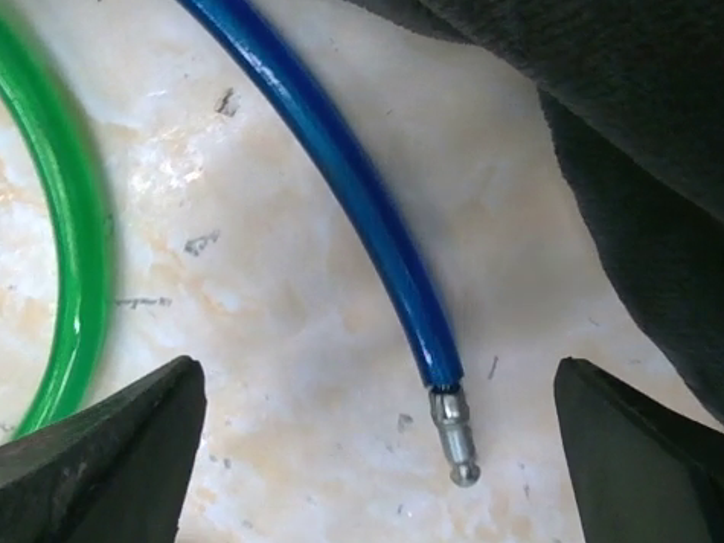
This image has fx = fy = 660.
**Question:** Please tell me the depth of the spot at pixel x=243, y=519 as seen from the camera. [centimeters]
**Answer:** 20.6 centimeters

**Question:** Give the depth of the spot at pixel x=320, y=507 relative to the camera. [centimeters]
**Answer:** 20.5 centimeters

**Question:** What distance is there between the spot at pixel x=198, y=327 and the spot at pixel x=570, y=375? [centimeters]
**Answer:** 10.4 centimeters

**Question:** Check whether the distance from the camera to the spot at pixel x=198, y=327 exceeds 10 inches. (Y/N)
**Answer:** N

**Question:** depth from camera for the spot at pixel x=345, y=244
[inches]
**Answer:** 7.2 inches

